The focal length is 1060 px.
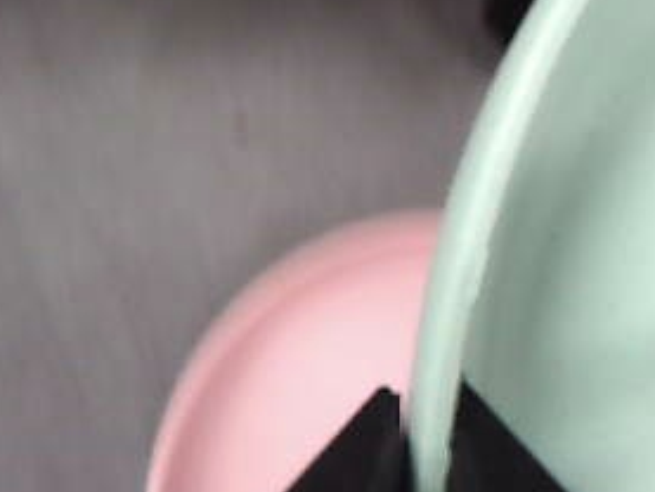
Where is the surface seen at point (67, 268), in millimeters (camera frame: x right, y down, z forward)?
(-89, 7, 379)

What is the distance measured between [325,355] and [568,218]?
22.2 centimetres

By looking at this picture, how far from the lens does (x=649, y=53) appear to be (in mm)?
147

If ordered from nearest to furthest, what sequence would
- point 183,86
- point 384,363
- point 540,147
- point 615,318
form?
point 540,147
point 615,318
point 384,363
point 183,86

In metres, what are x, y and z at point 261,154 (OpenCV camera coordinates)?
(-0.025, -0.035, 0.408)

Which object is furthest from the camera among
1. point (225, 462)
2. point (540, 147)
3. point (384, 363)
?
point (384, 363)

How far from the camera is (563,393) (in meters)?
0.160

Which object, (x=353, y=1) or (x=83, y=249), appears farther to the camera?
(x=353, y=1)

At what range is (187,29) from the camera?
1.404 feet

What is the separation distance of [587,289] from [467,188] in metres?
0.051

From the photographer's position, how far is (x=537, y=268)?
14.9 cm

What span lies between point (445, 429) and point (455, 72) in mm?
344

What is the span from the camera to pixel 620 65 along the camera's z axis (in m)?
0.144

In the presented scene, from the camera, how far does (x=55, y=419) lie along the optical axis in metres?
0.356

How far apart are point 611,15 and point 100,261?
10.71 inches

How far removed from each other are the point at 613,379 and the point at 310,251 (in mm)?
235

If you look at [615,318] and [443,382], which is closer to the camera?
[443,382]

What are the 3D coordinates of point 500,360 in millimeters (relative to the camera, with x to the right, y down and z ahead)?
(24, 16, 148)

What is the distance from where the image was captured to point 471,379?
5.66 inches

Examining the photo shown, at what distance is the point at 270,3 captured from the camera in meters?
0.440

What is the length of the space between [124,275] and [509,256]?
0.839ft

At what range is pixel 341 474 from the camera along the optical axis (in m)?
0.100

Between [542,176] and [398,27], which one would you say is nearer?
[542,176]
